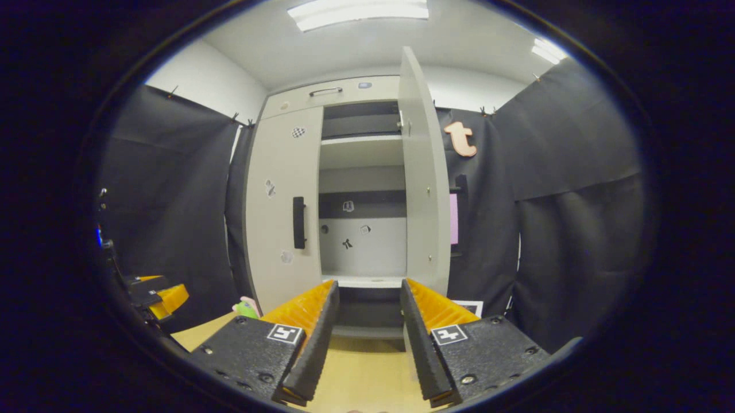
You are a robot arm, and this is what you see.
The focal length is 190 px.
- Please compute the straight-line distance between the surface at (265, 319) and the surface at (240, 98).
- 75.4 inches.
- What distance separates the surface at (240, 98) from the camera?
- 41.1 inches.
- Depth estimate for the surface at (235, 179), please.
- 37.3 inches.
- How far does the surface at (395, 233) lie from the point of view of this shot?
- 29.1 inches.
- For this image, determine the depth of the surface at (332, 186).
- 30.6 inches.
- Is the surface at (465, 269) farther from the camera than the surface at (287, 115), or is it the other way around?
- The surface at (465, 269).
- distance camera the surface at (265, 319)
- 2.9 inches.
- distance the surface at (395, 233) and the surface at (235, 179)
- 41.3 inches.
